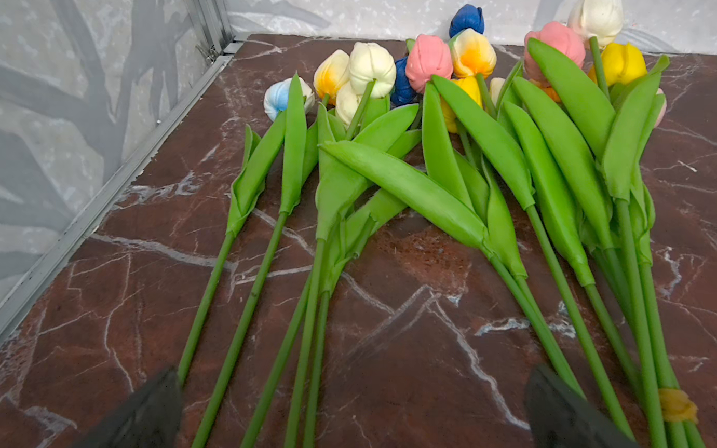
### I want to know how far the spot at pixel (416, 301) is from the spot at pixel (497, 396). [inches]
2.1

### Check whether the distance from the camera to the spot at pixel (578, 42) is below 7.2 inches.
No

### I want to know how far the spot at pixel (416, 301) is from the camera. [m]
0.197

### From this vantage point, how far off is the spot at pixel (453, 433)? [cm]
16.2

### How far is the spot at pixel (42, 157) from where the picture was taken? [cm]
27.0

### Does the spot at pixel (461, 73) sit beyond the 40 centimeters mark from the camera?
No

